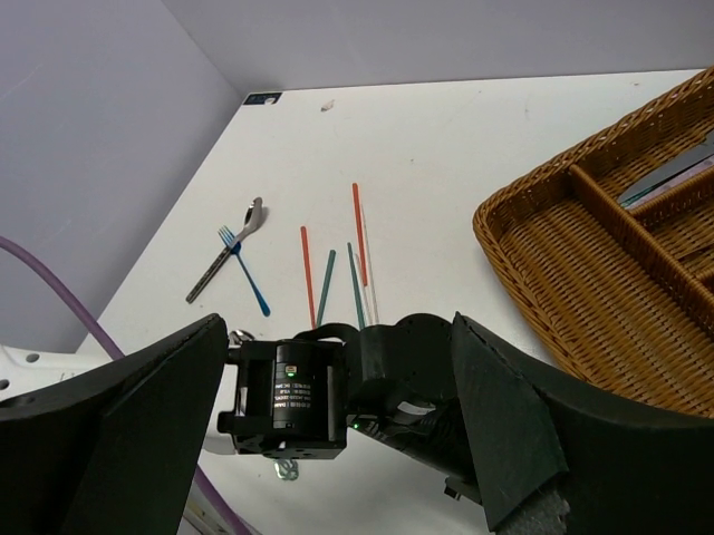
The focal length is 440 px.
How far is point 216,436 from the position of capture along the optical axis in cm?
28.2

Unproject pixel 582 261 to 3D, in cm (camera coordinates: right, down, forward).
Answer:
(24.4, -1.4, 47.0)

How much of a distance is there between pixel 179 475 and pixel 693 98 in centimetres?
58.0

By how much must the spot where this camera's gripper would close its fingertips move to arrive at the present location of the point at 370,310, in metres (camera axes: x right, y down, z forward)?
(0.024, 0.030, 0.417)

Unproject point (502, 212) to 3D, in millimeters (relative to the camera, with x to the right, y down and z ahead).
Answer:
(166, -71, 499)

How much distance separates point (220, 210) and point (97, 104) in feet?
0.96

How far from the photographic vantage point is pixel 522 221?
51.9 cm

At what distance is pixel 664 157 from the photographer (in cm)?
48.3

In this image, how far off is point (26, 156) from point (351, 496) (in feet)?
2.47

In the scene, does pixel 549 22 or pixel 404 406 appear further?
pixel 549 22

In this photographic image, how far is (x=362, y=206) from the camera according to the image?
0.67 meters

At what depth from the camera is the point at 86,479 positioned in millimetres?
71

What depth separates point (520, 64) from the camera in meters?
0.63

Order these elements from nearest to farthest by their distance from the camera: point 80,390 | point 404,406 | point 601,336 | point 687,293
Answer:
point 80,390 < point 404,406 < point 687,293 < point 601,336

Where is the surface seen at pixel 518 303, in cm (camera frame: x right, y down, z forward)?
(15.5, 2.9, 42.1)

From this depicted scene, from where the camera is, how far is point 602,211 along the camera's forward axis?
45.1 centimetres

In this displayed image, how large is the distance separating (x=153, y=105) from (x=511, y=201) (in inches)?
29.48

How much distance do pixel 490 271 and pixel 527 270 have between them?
4.3 centimetres

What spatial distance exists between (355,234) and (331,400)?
1.218 ft

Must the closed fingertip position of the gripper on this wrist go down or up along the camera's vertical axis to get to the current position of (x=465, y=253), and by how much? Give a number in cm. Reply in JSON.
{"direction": "up", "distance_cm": 4.2}

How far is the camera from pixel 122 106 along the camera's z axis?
83.1cm

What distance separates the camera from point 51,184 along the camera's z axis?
30.11 inches

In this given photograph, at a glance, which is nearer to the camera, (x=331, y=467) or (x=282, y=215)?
(x=331, y=467)

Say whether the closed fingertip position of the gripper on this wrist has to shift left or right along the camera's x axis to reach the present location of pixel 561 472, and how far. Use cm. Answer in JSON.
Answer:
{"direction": "right", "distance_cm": 3.9}

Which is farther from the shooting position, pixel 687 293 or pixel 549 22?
pixel 549 22

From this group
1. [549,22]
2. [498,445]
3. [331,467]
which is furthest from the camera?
[549,22]

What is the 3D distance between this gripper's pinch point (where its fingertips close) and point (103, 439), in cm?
8.4
